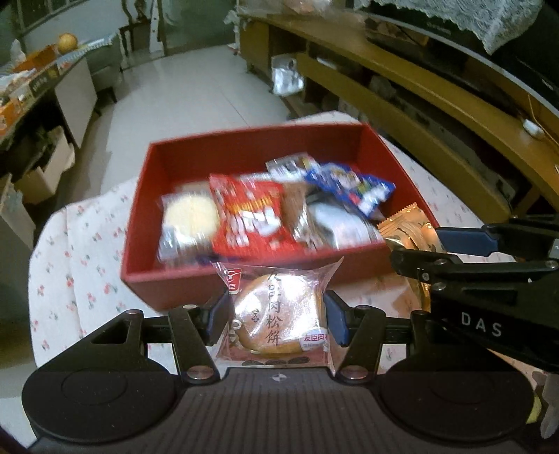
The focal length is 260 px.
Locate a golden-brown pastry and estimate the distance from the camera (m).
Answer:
(275, 314), 0.137 m

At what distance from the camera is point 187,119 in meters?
1.001

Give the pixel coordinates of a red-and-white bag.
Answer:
(250, 217)

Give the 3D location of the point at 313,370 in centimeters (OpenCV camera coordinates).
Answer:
(0.9, 3.6, 6.2)

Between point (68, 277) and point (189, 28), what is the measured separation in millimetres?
2611

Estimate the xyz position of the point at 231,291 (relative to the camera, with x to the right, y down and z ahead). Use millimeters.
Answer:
(-28, 32, 146)

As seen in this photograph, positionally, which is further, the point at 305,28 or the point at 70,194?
the point at 70,194

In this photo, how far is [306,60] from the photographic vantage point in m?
0.638

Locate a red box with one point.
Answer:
(217, 286)

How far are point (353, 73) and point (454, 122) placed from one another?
28.2 cm

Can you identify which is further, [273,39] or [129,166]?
[273,39]

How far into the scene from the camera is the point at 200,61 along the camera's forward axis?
1.582 metres

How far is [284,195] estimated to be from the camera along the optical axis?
26.4cm

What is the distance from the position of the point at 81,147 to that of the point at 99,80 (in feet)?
1.510

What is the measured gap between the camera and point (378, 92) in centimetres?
46.9

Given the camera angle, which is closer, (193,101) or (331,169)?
(331,169)

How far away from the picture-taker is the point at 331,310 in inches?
4.99

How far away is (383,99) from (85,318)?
23.89 inches

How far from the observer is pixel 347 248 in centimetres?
19.9

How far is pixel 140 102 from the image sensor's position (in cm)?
115.5
